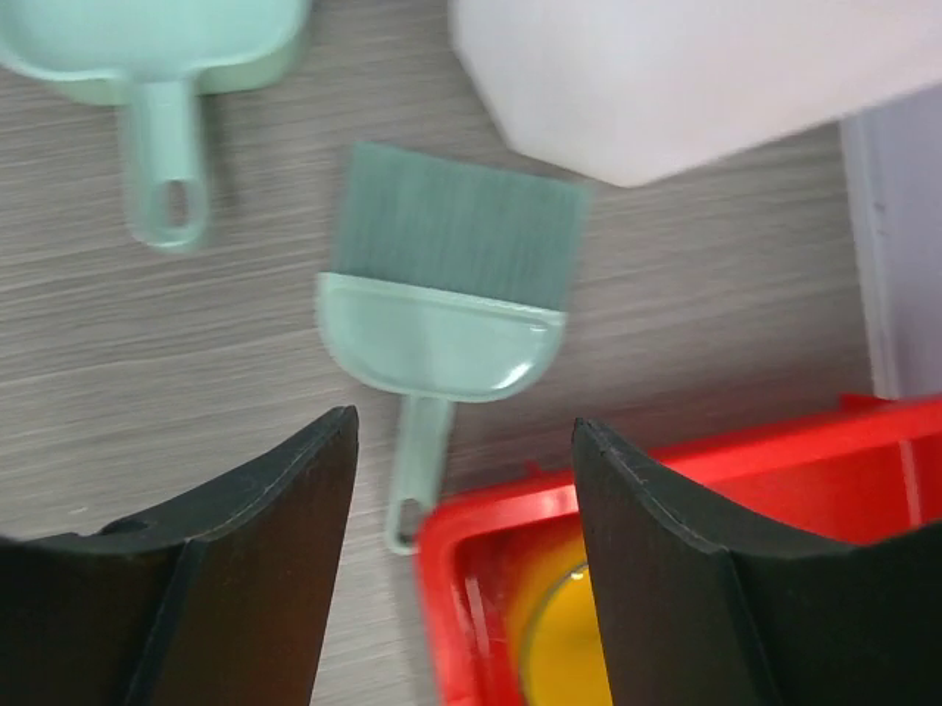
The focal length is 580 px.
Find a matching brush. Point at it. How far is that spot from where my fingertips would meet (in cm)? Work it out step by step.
Where the fingertips would meet: pixel (462, 422), depth ~ 14.9 cm
Matching brush: pixel (451, 287), depth ~ 29.0 cm
Ahead = object depth - fingertip depth = 29.0 - 14.9 = 14.1 cm
Right of the fingertips ~ -0.8 cm
Down from the fingertips ~ -5.1 cm
Straight-line distance = sqrt(ahead**2 + right**2 + down**2) = sqrt(14.1**2 + (-0.8)**2 + (-5.1)**2) = 15.0 cm
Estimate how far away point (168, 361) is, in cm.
27.6
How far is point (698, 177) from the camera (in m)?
0.303
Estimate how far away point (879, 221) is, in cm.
31.8
